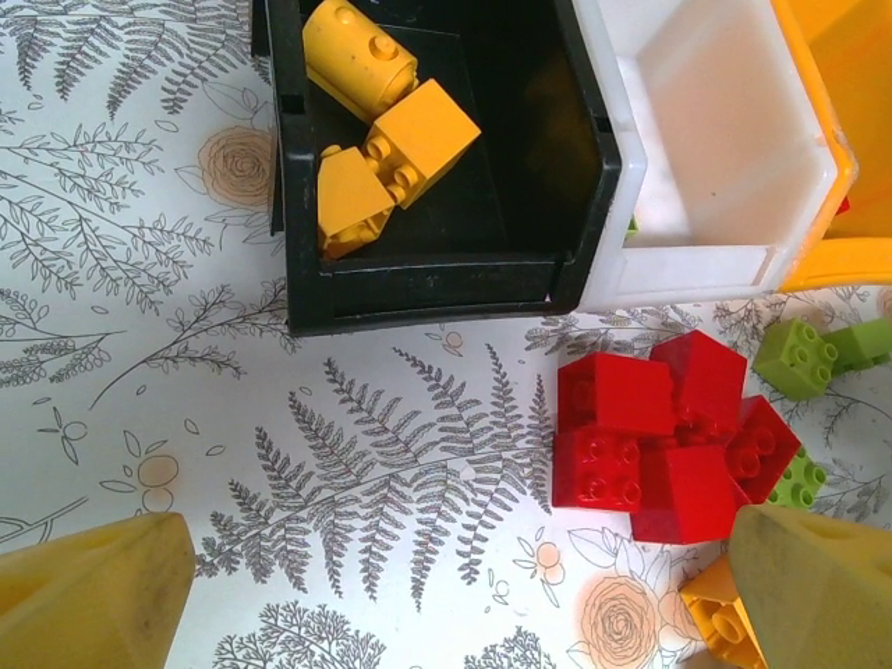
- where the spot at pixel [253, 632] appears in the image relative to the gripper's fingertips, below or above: below
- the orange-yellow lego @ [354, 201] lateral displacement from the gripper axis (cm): left: 3.9
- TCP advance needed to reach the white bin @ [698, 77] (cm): 26.1
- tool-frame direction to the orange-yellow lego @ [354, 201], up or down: up
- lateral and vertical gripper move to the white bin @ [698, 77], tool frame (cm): right: 13.4 / up: 7.0
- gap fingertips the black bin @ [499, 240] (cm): 18.7
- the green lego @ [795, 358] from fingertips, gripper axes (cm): right: 17.7 / down: 6.1 / forward: 17.8
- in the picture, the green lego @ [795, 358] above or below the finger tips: above
